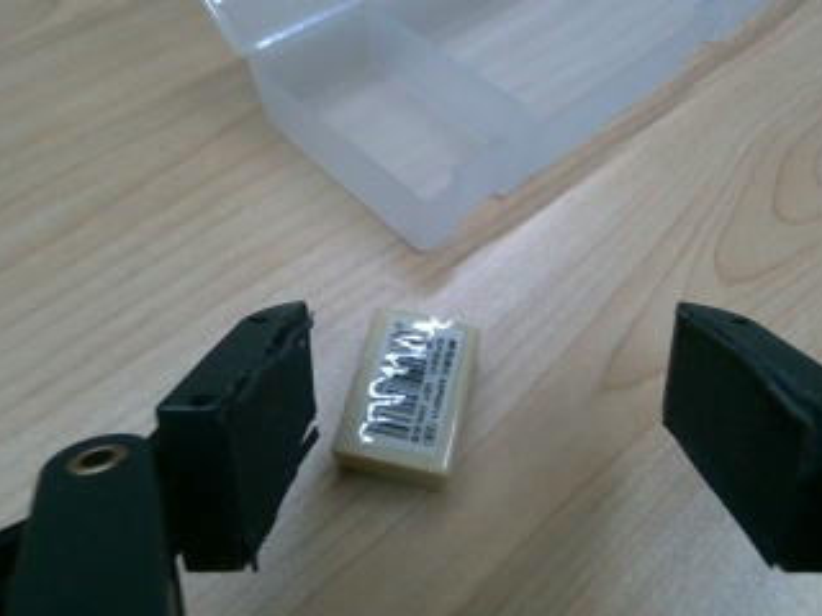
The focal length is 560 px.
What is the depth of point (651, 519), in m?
0.112
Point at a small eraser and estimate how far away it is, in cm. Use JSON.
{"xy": [414, 365], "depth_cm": 11.2}
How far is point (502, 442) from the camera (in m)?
0.119
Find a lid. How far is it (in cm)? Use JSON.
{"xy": [253, 34], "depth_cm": 15.1}
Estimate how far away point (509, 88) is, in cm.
17.8
